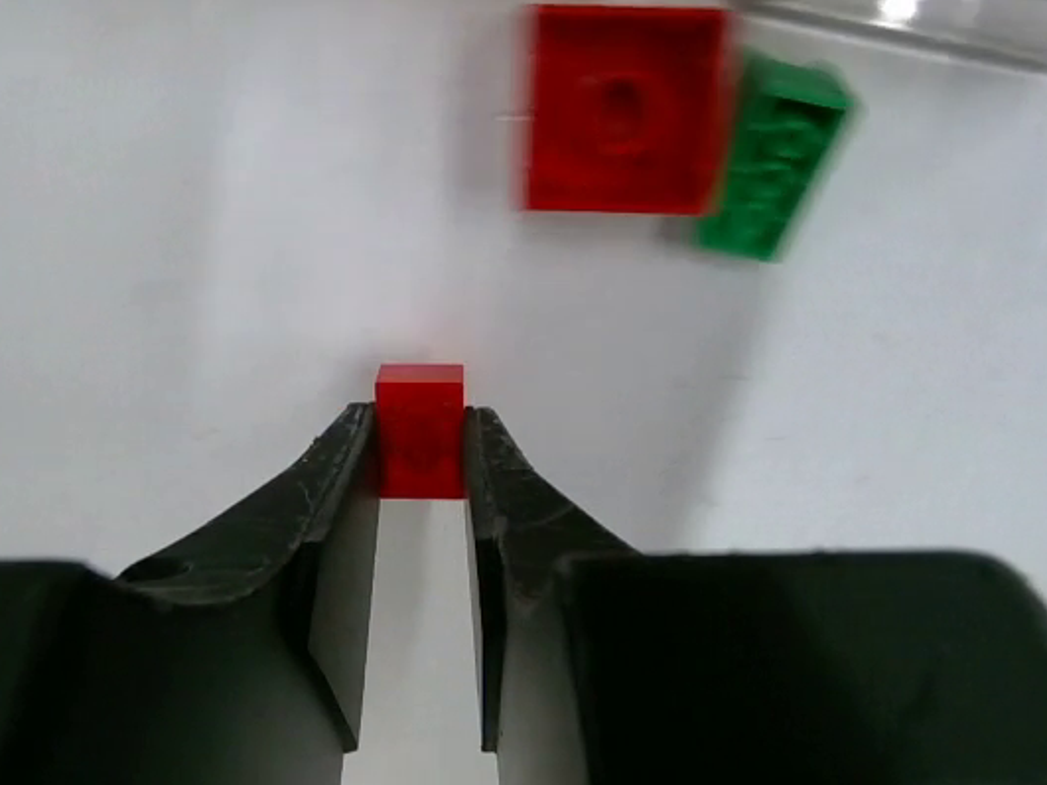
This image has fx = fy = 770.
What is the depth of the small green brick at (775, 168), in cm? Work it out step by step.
True size ~ 3.3 cm
Edges: (750, 258), (804, 68)
Size in the image = sqrt((804 - 750)**2 + (258 - 68)**2) = 198 px
Depth = focal length * true size / size in the image = 770 * 3.3 / 198 = 12.8 cm
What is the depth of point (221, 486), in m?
0.174
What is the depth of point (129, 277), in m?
0.158
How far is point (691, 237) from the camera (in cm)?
14.9
